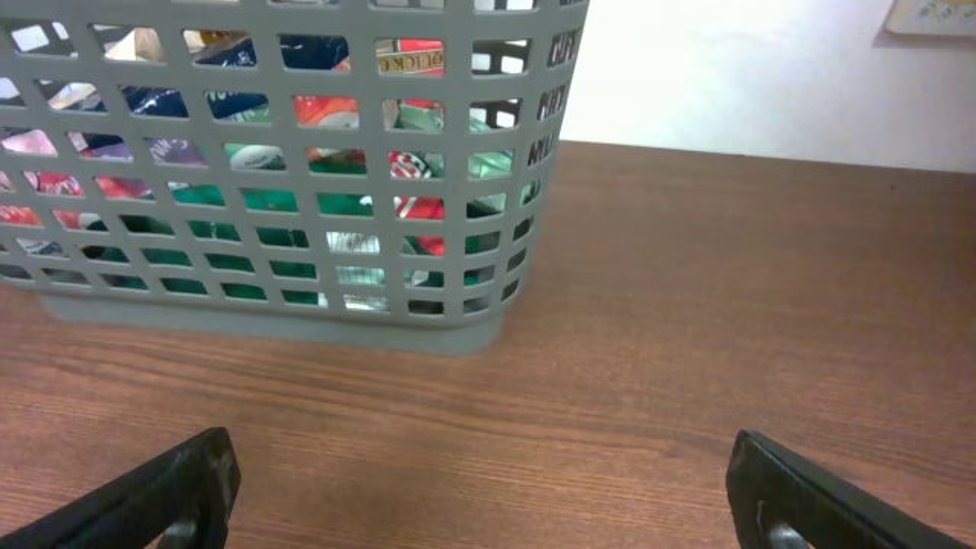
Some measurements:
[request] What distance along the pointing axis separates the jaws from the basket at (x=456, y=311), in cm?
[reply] 17.3
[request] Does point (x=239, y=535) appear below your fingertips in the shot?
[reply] yes
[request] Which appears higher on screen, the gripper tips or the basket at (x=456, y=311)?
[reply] the basket at (x=456, y=311)
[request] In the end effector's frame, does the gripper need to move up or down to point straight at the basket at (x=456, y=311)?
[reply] down
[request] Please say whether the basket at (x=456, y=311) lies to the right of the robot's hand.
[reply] no
